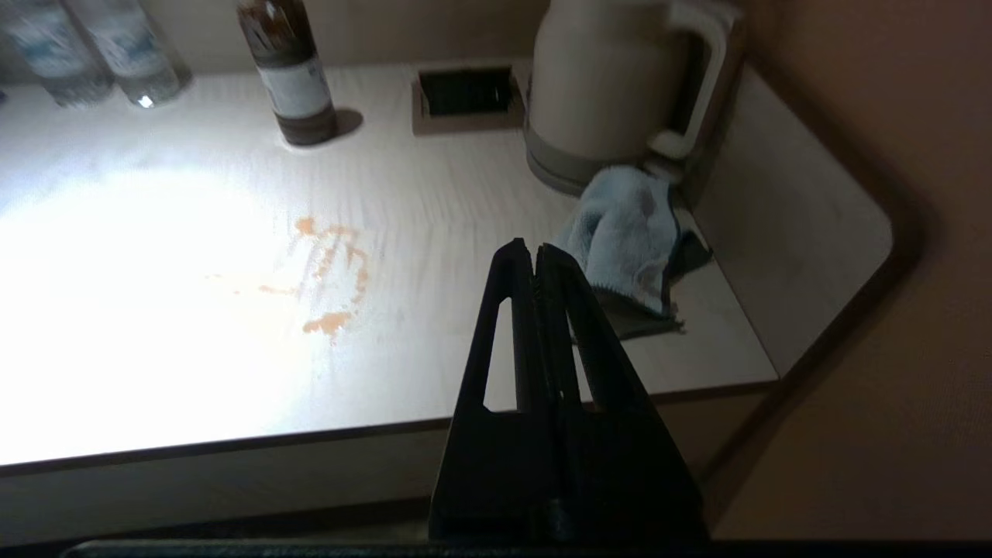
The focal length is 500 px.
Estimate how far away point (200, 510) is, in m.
0.423
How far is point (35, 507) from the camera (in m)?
0.379
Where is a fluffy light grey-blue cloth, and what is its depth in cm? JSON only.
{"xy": [628, 245], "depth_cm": 37.1}
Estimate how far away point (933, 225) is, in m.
0.265
